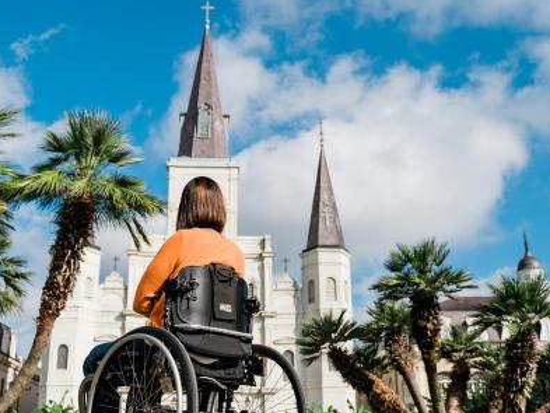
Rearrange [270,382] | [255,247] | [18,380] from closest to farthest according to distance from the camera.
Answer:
1. [270,382]
2. [18,380]
3. [255,247]

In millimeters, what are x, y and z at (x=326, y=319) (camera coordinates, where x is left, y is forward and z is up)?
(-1435, 17532, -3157)

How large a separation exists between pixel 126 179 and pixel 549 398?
12.8 metres

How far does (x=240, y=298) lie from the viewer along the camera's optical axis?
393cm

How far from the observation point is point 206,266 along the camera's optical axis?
3.83 metres

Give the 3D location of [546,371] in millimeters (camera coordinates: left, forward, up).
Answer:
(-8167, 19176, -4981)

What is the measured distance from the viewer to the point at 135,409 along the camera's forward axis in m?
3.67

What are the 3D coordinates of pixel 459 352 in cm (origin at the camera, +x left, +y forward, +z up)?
(-575, 1977, -454)

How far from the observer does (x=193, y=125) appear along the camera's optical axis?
4521 centimetres

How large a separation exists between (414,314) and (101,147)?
9.48 m

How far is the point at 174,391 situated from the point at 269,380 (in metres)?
1.29

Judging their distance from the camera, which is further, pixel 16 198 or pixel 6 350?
pixel 6 350

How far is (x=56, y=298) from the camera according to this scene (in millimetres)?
14371

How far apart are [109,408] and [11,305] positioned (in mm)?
16450

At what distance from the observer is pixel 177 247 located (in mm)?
3983

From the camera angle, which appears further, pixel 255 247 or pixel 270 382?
pixel 255 247

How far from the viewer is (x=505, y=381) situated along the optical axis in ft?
54.1

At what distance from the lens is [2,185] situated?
1372 centimetres

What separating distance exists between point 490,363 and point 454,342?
1.80 metres

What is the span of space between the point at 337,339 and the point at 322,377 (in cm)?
2167

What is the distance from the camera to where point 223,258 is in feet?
13.3

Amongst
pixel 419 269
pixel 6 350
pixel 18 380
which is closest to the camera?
pixel 18 380

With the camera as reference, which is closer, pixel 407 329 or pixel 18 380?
pixel 18 380
